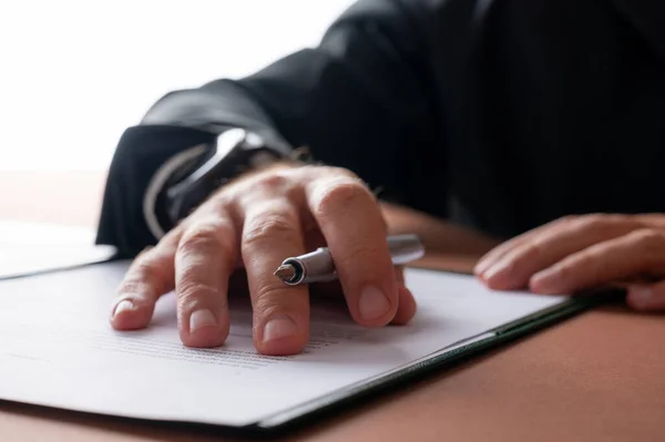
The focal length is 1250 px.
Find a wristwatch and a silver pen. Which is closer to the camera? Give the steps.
Wristwatch: at (204, 175), depth ≈ 64.1 cm
Silver pen: at (326, 265), depth ≈ 48.5 cm
Comparison: 48.5 < 64.1
Closer to the camera: silver pen
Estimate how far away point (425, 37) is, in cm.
84.5
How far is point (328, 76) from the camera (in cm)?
82.6
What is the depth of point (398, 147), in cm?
86.5
